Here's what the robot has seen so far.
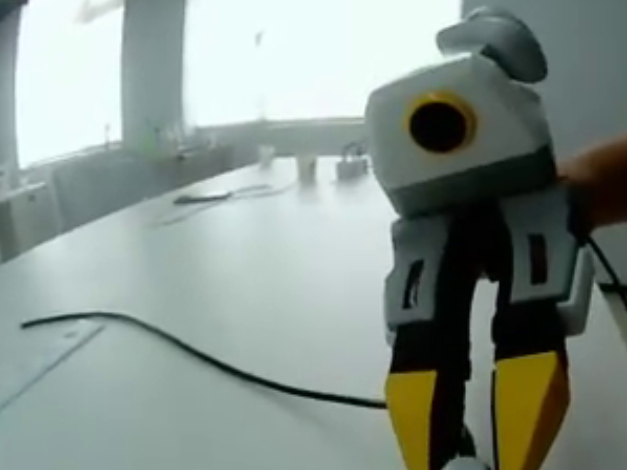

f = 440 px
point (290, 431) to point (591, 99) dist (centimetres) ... 225.6
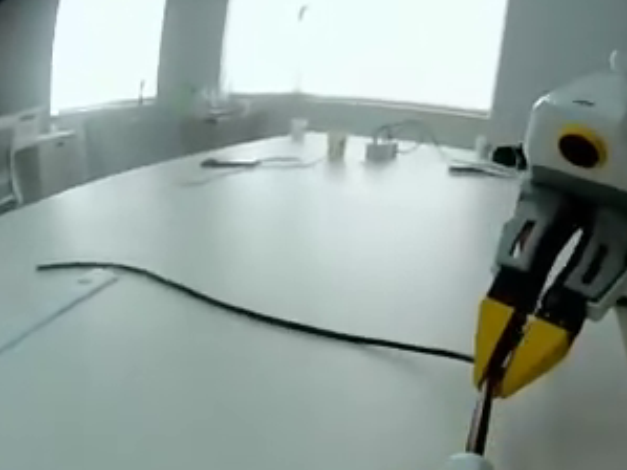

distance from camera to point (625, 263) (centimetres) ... 19.5
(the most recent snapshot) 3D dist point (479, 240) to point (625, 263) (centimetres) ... 46.7
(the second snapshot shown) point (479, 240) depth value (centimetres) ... 65.3
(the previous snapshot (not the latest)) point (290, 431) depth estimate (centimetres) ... 29.3
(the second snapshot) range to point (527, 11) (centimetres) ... 190.8
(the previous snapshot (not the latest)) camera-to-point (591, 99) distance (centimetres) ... 186.1
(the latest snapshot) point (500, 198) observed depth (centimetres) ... 94.7
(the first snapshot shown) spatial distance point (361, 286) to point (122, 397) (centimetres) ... 30.5
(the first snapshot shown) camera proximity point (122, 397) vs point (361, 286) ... point (122, 397)
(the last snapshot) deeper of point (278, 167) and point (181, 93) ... point (181, 93)
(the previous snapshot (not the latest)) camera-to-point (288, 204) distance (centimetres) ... 104.8
